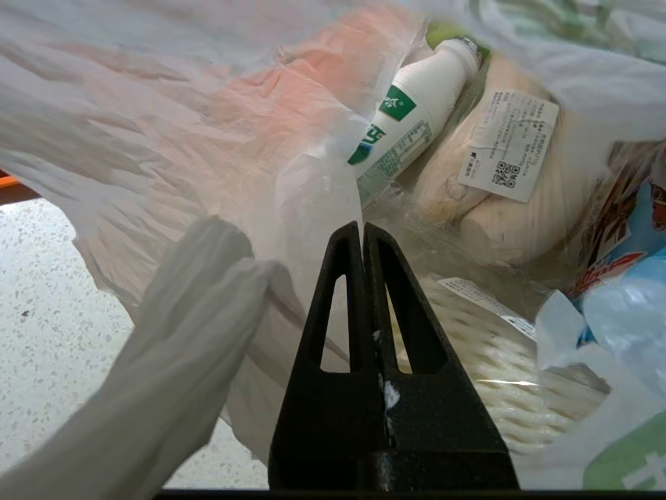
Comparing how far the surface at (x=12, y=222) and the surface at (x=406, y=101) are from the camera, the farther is the surface at (x=12, y=222).
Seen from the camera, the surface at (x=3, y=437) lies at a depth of 292 millimetres.
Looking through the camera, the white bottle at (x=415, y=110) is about 272 millimetres away.
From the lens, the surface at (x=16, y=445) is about 290 millimetres away.
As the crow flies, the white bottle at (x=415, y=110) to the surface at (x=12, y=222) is 305 millimetres.
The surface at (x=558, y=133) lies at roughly 258 millimetres from the camera.
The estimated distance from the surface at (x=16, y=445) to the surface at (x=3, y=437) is 12 millimetres.
